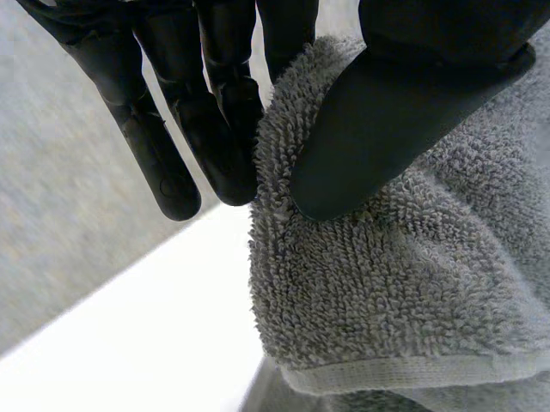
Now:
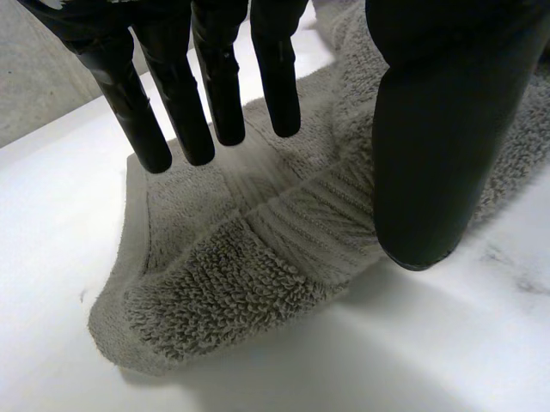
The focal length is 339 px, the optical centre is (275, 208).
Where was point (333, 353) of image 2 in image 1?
out of view
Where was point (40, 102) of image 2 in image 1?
[166, 222]
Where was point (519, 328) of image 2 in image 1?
out of view
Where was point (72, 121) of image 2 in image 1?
[193, 239]
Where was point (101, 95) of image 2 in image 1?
[209, 211]
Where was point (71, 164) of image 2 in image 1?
[216, 292]
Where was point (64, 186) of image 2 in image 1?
[220, 316]
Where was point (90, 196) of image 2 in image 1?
[248, 330]
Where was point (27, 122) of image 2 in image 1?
[157, 238]
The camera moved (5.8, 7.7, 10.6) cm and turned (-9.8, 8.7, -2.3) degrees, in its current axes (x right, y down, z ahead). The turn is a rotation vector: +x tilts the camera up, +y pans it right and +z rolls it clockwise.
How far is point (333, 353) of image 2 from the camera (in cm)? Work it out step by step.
Match in image 1: out of view, so can't triangulate
Depth ≈ 11.6 cm
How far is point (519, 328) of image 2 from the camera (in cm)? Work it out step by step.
Match in image 1: out of view, so can't triangulate
Depth ≈ 10.5 cm
